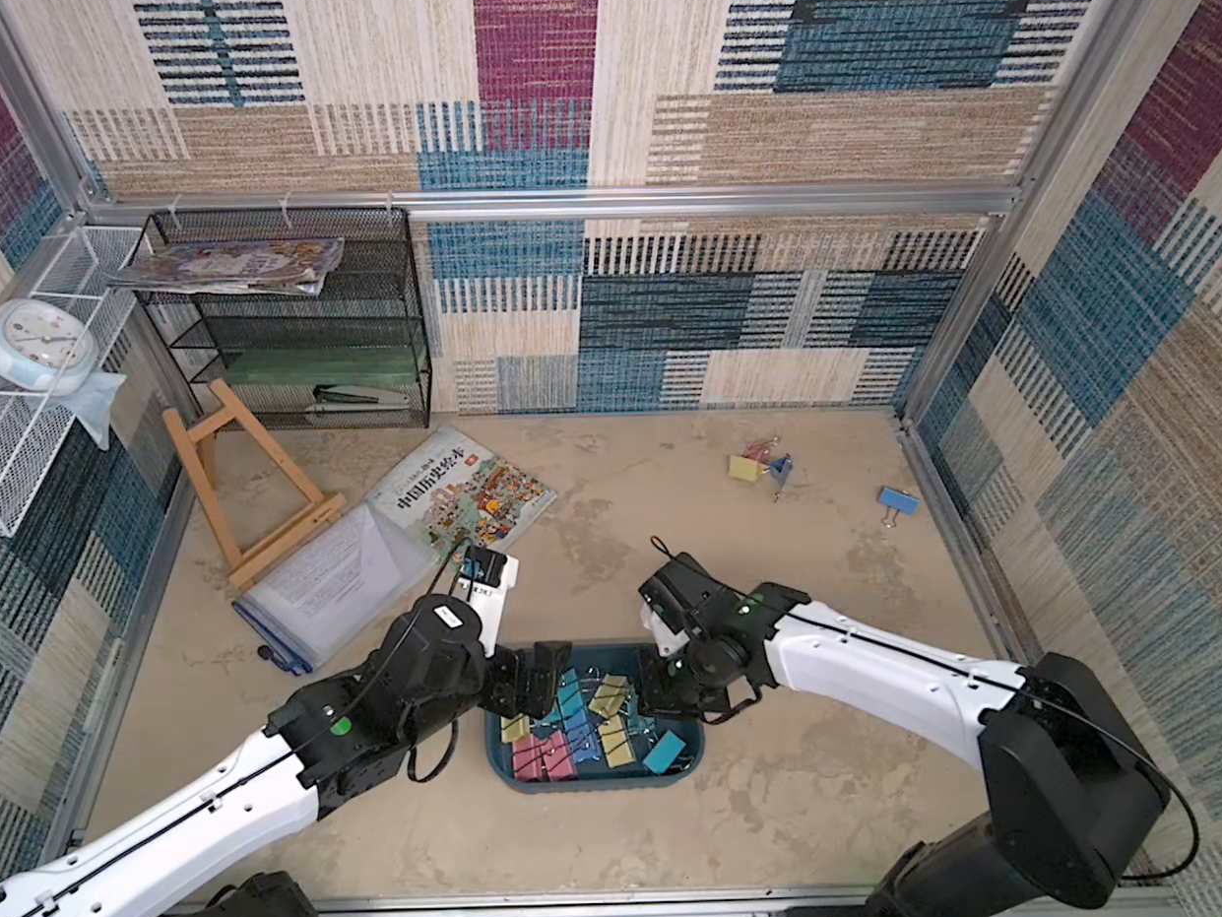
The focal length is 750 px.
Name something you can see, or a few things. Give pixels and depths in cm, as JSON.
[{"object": "black stapler on shelf", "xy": [326, 393], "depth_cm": 112.4}, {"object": "clear mesh document pouch", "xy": [322, 603], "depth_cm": 100.5}, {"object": "wooden tabletop easel", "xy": [244, 572], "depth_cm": 99.2}, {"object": "magazine on rack top", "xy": [299, 266], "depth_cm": 88.4}, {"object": "white round clock", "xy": [56, 349], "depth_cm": 77.2}, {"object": "black mesh shelf rack", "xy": [351, 353], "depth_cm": 110.3}]
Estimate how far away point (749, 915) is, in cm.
78.6
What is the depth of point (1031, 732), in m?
0.45
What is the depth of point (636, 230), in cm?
101.1
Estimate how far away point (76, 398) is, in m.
0.78
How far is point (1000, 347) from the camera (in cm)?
103.6
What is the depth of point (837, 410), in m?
1.26
